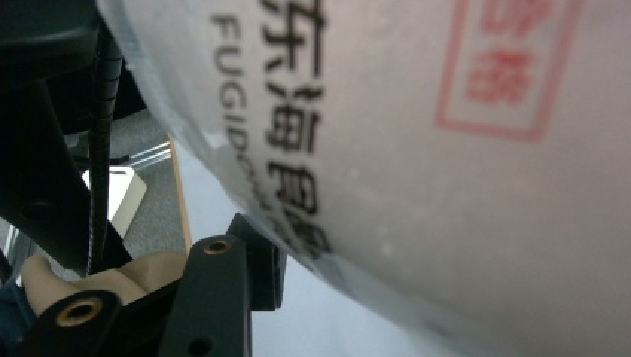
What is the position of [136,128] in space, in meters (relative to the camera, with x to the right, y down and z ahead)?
(-0.714, -0.197, 1.286)

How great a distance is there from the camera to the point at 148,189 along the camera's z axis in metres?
1.108

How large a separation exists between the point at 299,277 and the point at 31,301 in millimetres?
164

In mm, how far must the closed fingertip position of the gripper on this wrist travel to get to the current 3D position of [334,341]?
73

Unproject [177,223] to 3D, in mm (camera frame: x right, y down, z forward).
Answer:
(-430, 144, 1013)

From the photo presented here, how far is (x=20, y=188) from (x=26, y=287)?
77 mm

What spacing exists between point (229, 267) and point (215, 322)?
0.017m

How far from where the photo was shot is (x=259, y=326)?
15.3cm

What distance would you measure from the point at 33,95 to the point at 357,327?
22.7cm

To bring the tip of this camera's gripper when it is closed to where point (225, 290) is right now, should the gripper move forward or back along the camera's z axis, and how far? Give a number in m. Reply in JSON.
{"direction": "back", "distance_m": 0.045}

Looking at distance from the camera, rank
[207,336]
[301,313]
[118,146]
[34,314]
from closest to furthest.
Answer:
1. [207,336]
2. [301,313]
3. [34,314]
4. [118,146]

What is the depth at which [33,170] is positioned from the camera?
231mm

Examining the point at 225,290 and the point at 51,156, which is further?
the point at 51,156

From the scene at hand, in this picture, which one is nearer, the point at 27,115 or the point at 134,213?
the point at 27,115

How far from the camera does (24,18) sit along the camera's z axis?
0.563 ft

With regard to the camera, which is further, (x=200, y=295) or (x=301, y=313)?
(x=301, y=313)

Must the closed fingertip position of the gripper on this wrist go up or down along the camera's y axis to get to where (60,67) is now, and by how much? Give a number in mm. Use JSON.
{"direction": "up", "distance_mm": 67}

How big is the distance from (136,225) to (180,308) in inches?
43.77

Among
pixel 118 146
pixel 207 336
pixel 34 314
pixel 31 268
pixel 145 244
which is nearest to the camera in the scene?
pixel 207 336

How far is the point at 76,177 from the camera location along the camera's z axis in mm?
258

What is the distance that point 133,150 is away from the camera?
3.988 ft

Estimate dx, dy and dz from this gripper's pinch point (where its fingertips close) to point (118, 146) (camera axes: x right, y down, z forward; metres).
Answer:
(-0.767, -0.128, 1.128)

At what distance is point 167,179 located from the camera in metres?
1.126

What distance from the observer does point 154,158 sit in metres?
1.181

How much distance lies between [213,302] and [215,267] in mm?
12

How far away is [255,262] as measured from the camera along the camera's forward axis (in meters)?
0.089

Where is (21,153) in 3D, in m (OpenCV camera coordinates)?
(-0.198, -0.016, 0.217)
